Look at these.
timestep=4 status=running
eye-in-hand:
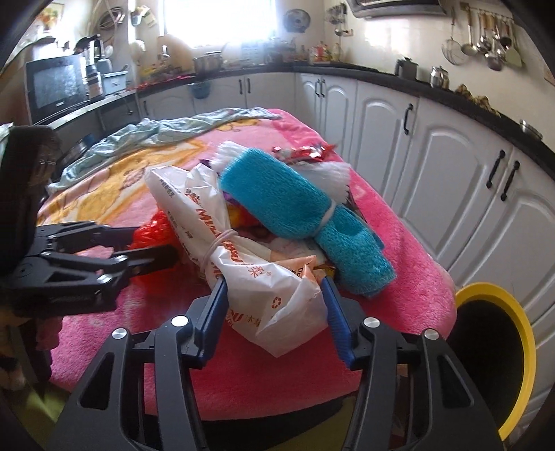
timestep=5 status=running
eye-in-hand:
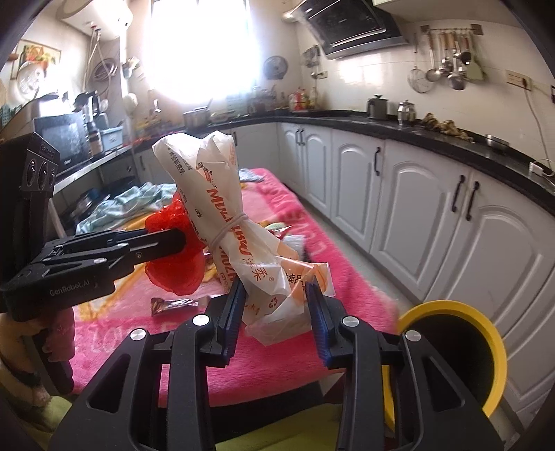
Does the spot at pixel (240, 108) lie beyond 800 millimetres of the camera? Yes
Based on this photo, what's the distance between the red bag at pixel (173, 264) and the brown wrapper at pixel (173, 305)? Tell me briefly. They're about 184 millimetres apart.
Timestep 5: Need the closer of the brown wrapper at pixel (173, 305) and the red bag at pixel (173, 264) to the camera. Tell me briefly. It's the red bag.
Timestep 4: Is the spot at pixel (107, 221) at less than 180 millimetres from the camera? No
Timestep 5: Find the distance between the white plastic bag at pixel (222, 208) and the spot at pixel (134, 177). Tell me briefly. Roughly 1724 millimetres in a straight line.
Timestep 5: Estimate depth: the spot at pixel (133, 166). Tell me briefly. Around 1412 millimetres.
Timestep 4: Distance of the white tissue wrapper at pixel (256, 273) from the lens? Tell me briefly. It's roughly 107 millimetres from the lens.
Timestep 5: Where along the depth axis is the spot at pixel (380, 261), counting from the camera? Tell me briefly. I'd estimate 968 millimetres.
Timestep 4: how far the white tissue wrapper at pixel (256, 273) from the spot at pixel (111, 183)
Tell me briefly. It's about 433 millimetres.
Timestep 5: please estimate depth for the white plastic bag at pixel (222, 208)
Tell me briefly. I'd estimate 130 millimetres.
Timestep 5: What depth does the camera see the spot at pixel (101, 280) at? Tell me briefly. About 78 millimetres from the camera.
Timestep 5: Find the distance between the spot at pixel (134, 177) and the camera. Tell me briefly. I'd estimate 1399 millimetres.
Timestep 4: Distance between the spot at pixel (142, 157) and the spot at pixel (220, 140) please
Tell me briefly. Roughly 200 millimetres.
